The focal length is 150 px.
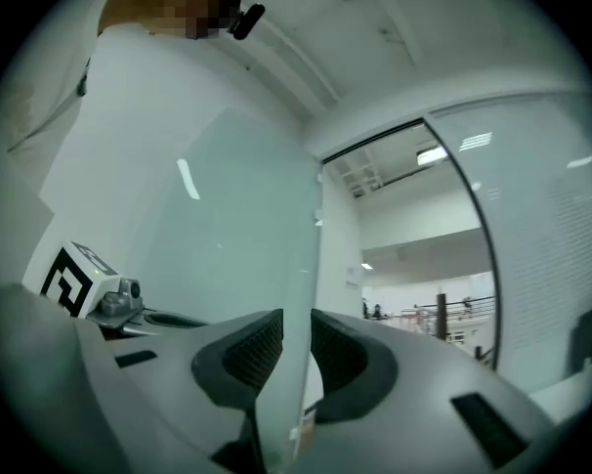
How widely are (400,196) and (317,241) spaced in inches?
97.09

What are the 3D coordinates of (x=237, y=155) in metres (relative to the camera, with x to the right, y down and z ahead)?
(-0.417, -0.580, 0.940)

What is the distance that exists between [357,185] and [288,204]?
216.9cm

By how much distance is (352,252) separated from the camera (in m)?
2.139

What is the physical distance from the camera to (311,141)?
1493mm

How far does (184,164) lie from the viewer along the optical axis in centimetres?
66.5

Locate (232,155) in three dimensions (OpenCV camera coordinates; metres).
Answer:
(-0.440, -0.565, 0.909)

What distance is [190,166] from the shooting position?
687 millimetres

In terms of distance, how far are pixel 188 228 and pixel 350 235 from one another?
2108mm

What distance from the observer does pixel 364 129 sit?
997 millimetres

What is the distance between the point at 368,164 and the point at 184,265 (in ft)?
9.373

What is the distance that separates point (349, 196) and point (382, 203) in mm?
690

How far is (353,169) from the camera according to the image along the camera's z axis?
2.453 meters

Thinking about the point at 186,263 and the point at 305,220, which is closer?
the point at 186,263

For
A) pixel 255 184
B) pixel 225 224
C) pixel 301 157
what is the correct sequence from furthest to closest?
pixel 301 157
pixel 255 184
pixel 225 224

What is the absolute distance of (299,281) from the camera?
910 mm

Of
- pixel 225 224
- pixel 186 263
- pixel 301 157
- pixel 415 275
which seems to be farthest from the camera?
pixel 415 275

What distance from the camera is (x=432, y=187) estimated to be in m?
1.979

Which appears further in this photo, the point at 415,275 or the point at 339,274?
the point at 415,275

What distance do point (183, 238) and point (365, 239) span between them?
2.729m

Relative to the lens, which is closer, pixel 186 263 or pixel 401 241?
pixel 186 263

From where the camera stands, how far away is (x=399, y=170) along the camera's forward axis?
7.744 feet

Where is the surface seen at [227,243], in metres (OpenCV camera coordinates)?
(-0.386, 0.038, 0.785)
